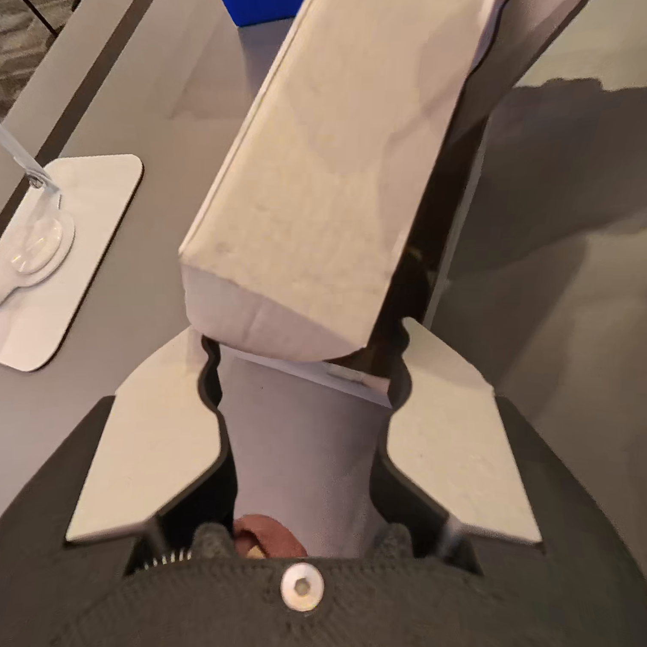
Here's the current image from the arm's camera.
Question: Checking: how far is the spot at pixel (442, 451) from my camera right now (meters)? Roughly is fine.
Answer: 0.07 m

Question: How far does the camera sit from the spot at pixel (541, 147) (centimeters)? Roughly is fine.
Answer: 22 cm

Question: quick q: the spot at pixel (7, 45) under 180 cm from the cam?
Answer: no

